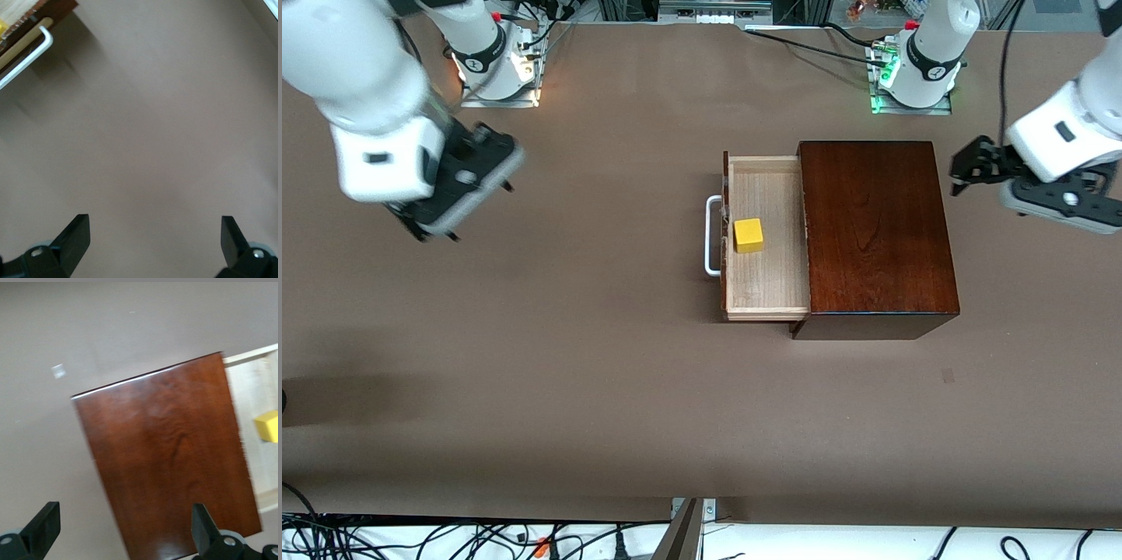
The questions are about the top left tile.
(1) Up-down offset from the TCP line to the handle located at x=20, y=67, per the wrist camera, in mm?
Solution: 167 mm up relative to the gripper axis.
(2) Looking at the image, how far left or right of the fingertips is the handle located at x=20, y=67, in mm?
Solution: Should be 275 mm to the left.
(3) Tell me the along-axis distance from the gripper's tips to the handle located at x=20, y=67. I need it in mm.
Solution: Estimated 282 mm.
